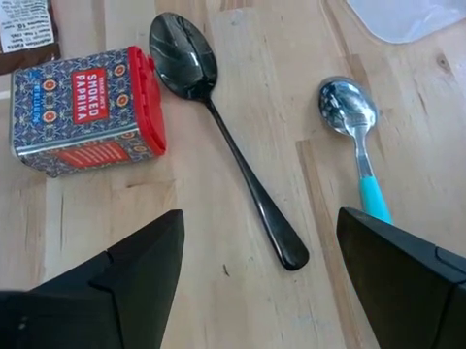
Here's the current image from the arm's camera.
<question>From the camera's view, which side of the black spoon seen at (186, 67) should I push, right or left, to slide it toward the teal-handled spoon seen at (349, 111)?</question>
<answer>left</answer>
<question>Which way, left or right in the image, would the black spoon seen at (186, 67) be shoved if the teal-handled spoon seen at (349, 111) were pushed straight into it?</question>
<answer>left</answer>
